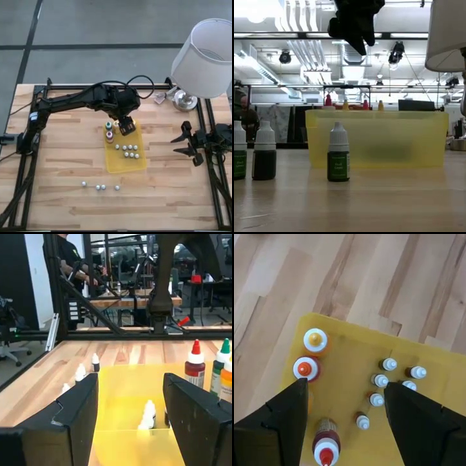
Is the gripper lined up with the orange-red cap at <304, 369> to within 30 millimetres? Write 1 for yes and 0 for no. 0
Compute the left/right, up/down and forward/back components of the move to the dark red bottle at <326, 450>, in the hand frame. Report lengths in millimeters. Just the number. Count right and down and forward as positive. -14, +122, +80
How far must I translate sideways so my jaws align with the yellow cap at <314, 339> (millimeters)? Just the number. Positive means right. -27
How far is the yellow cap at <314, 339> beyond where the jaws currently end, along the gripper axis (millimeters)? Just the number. 128
